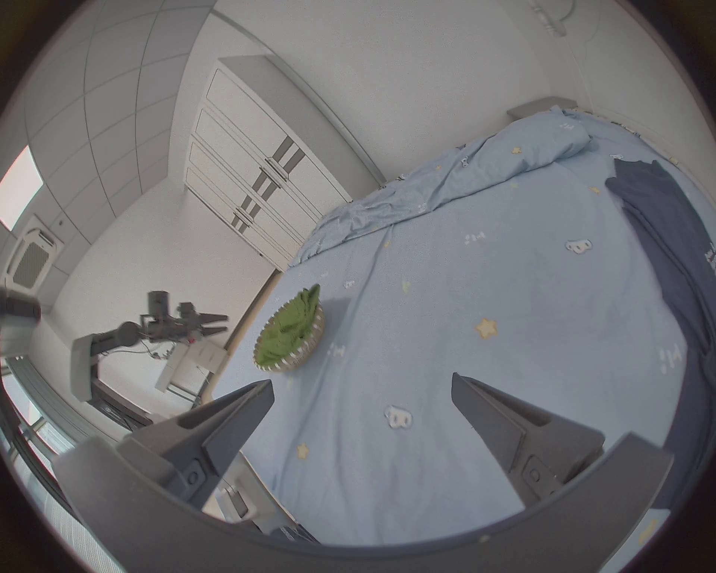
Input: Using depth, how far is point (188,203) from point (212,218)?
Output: Around 52 centimetres.
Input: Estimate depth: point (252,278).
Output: Maybe 323 centimetres.
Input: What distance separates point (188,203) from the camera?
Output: Depth: 251 centimetres.
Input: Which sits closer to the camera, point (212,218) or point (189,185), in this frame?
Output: Going with point (189,185).
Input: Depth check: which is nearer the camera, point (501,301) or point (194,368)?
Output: Looks like point (501,301).
